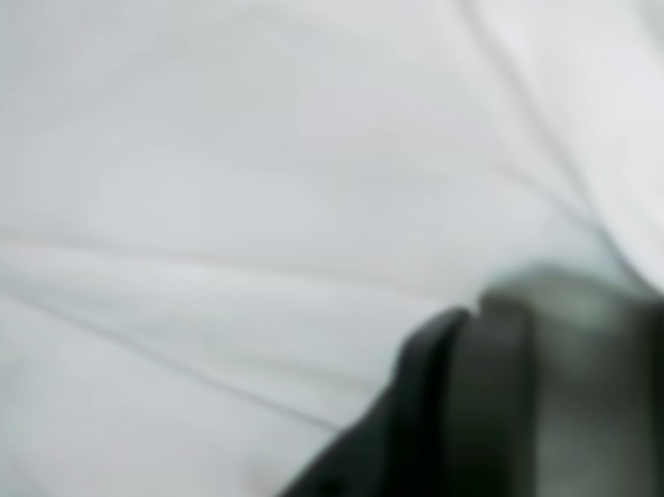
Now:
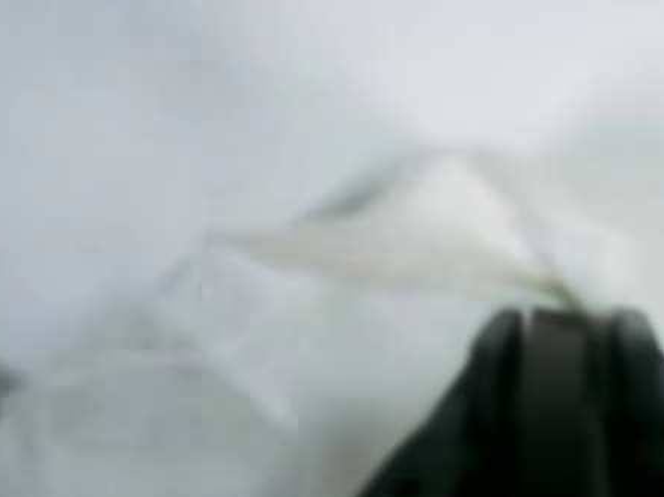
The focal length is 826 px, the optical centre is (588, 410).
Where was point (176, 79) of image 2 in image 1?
out of view
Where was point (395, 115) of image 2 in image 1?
out of view
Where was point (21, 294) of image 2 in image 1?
out of view
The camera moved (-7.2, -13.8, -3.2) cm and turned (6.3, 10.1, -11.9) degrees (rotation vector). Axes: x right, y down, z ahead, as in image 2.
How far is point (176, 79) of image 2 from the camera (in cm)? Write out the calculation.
Match in image 1: out of view, so can't triangulate
Depth ~ 18.1 cm
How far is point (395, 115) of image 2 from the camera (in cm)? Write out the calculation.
Match in image 1: out of view, so can't triangulate
Depth ~ 17.9 cm
